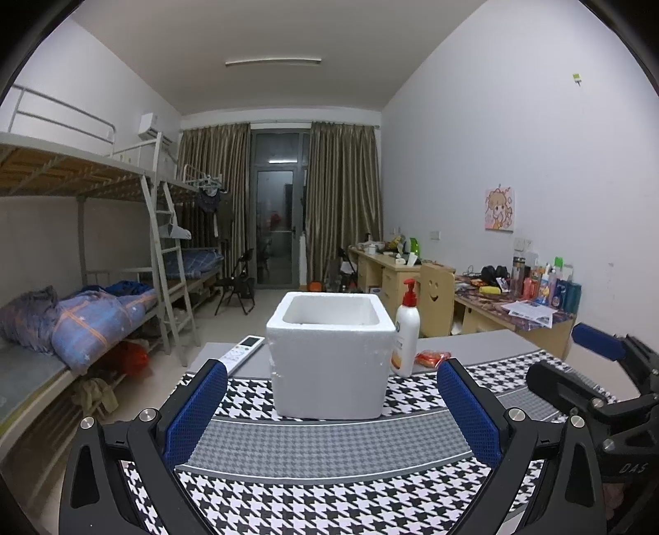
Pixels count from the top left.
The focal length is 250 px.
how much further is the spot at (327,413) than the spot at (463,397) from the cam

0.27 meters

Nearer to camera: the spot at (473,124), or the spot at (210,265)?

the spot at (473,124)

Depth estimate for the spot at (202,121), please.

3.17 meters

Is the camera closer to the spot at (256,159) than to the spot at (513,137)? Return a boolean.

false

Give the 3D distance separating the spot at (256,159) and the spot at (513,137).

3.63 meters

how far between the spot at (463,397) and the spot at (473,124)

2.25 meters

